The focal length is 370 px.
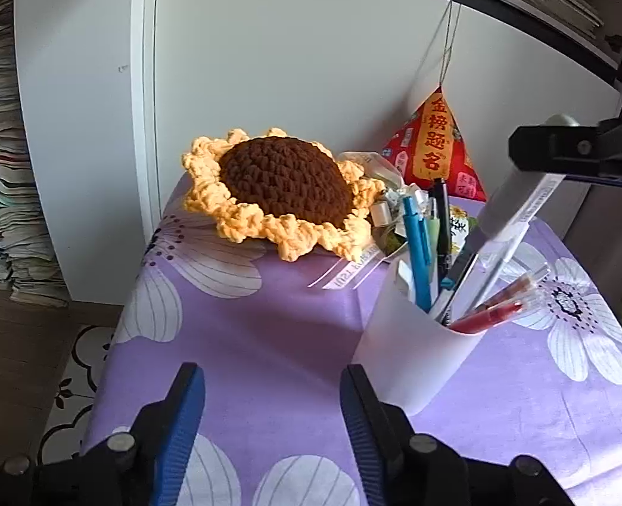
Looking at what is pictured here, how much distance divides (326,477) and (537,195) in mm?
189

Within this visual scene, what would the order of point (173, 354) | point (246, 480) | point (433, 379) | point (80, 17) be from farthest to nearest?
point (80, 17) → point (173, 354) → point (433, 379) → point (246, 480)

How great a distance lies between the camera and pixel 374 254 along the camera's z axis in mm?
340

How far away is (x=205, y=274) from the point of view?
309 millimetres

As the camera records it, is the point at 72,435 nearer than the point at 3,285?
Yes

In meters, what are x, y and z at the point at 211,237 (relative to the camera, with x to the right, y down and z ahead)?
(-0.097, -0.016, 0.349)

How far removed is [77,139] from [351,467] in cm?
65.4

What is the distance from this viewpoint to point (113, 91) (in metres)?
0.498

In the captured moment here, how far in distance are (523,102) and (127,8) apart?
760 mm

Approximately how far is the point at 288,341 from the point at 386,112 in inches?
20.72

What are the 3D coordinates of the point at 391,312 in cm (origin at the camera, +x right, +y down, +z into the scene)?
(4.5, 3.2, 19.7)

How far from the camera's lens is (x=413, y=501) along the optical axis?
6.4 cm

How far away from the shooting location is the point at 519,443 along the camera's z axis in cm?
22.2

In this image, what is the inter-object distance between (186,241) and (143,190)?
381mm

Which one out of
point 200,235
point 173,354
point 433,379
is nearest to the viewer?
point 433,379

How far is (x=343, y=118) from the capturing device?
64.7cm

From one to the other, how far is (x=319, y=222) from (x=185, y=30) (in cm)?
45.1

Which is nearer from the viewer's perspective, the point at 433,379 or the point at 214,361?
the point at 433,379

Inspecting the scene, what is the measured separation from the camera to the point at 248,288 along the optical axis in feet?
0.999

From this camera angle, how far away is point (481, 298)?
0.673ft

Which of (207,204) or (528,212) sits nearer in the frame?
(528,212)

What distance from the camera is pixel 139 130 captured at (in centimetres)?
57.6

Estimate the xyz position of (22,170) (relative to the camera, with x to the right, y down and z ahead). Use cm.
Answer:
(-65.5, -20.9, 63.6)
